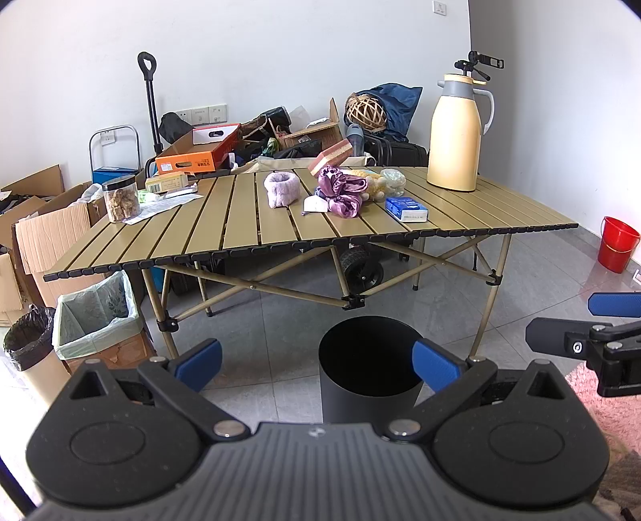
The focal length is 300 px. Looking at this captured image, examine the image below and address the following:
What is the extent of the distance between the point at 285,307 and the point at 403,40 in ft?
4.946

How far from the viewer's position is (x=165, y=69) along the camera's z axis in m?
1.076

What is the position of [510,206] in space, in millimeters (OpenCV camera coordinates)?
(488, -156, 635)

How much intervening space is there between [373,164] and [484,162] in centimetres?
190.0

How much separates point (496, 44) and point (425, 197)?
2.450 metres

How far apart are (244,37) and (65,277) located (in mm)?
1332

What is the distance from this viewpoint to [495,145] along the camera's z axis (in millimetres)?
2178

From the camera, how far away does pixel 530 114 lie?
1.873 metres

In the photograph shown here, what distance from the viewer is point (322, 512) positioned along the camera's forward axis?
0.121ft

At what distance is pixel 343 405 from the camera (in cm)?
50.1

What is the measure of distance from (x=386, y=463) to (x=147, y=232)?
23.09 inches

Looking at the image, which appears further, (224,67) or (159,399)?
(224,67)

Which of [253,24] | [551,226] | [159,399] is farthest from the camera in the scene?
[253,24]

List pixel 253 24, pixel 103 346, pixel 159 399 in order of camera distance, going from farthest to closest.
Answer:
pixel 253 24 → pixel 103 346 → pixel 159 399

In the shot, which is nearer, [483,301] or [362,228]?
[362,228]

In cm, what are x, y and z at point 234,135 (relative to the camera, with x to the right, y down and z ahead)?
(-32.4, -51.1, 104.8)

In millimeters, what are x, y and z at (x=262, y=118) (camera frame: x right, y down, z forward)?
(-254, -671, 1209)

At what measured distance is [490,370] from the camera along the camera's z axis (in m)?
0.082

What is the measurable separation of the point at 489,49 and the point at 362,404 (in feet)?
9.234

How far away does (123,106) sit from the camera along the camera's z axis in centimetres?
109.6

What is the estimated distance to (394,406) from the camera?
1.558ft

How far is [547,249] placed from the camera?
1539 mm

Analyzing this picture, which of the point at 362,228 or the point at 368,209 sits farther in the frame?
the point at 368,209
